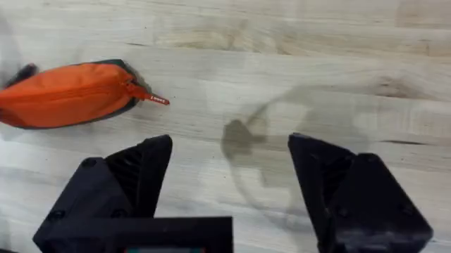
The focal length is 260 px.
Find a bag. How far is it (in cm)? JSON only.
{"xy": [77, 94], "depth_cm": 32.3}
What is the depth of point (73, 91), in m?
0.321
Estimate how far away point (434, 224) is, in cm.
33.4
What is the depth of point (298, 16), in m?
0.354
